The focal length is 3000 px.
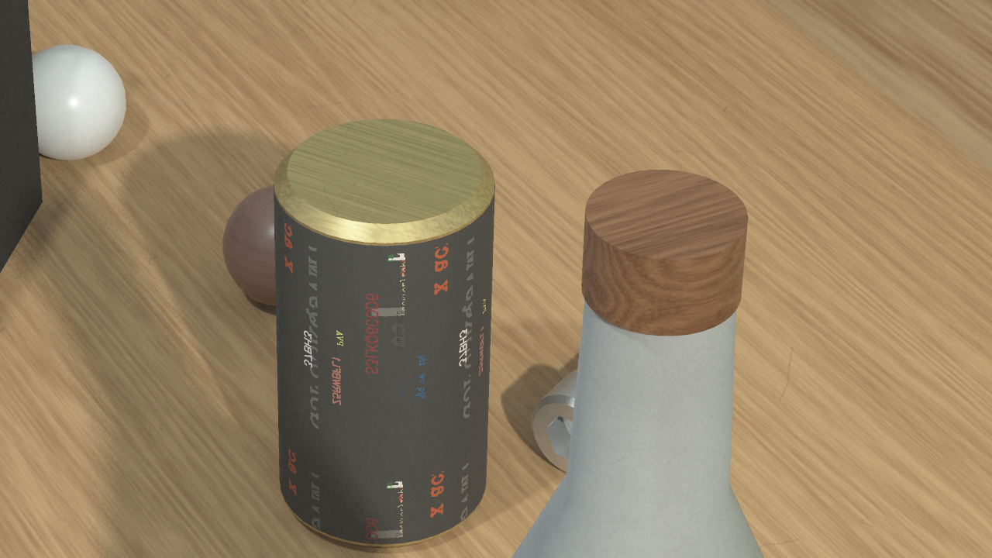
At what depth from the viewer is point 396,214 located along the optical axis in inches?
34.35

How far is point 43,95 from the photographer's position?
3.576 ft

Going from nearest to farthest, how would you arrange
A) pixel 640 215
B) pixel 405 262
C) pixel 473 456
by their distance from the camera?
pixel 640 215 < pixel 405 262 < pixel 473 456

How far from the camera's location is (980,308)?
41.49 inches

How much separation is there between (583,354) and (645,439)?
0.020 meters

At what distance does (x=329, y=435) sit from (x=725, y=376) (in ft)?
1.191

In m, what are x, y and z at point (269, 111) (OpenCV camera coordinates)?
(-0.087, -0.064, 1.150)

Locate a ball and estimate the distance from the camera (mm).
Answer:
(76, 101), 1090 mm

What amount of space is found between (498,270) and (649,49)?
16.9 centimetres

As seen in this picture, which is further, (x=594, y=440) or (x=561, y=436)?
(x=561, y=436)

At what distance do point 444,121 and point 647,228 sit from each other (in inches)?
23.79

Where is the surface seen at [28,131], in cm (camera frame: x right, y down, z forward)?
(-16.6, -5.3, 106.7)

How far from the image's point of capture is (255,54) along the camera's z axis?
1.185 metres

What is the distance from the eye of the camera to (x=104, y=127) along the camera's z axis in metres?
1.099

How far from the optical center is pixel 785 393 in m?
1.010

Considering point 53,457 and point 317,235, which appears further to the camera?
point 53,457

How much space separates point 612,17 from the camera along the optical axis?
121.6 cm

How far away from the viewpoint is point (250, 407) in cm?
99.6
